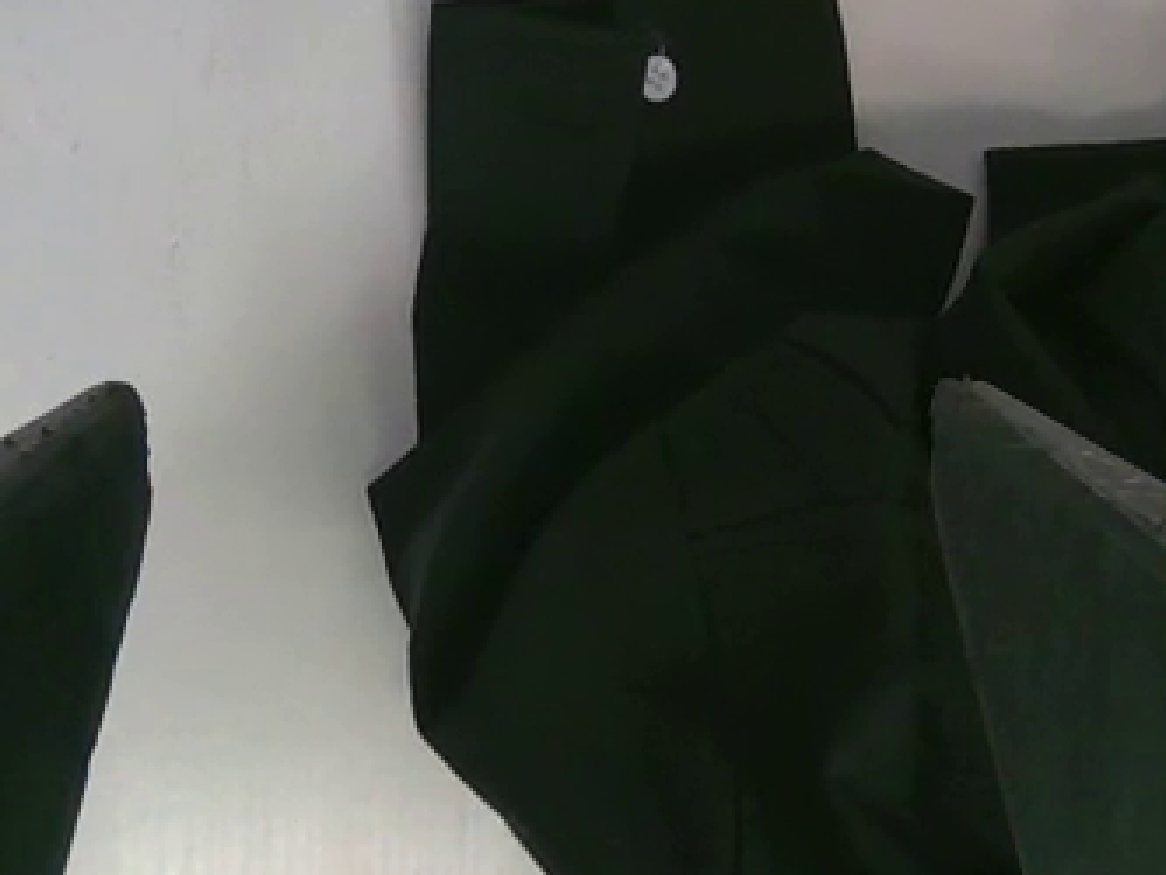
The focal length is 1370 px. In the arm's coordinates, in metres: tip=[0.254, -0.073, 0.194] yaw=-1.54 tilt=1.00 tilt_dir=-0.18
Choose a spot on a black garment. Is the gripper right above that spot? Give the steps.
Black garment: pixel (667, 572)
Where the gripper would land: (301, 397)
Gap right in the picture ≈ 0.056 m
Gap up in the picture ≈ -0.033 m
Picture right, in the arm's axes = (cos(yaw), sin(yaw)) = (cos(-1.54), sin(-1.54)) = (0.031, -1.000)
Picture up, in the arm's axes = (-sin(yaw), cos(yaw)) = (1.000, 0.031)
Move = gap right × picture right + gap up × picture up = 0.056 × (0.031, -1.000) + (-0.033) × (1.000, 0.031) = (-0.031, -0.057) m
Goal = tip + move = (0.254, -0.073) + (-0.031, -0.057) = (0.223, -0.130) m
Distance to move = √((-0.031)² + (-0.057)²) = 0.065 m
Lined up (within 0.02 m)? 0.065 ≥ 0.02, so no
